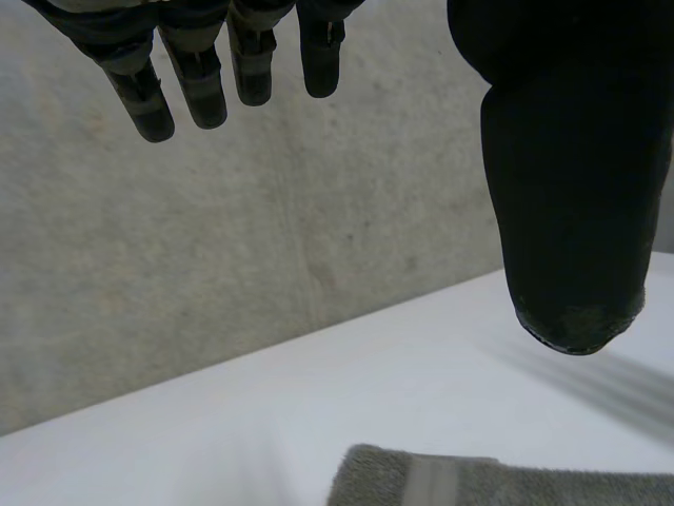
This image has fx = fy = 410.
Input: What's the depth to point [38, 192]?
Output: 58 cm
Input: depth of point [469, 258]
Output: 85 cm
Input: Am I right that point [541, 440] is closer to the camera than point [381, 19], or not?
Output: yes
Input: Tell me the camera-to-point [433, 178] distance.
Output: 79 cm
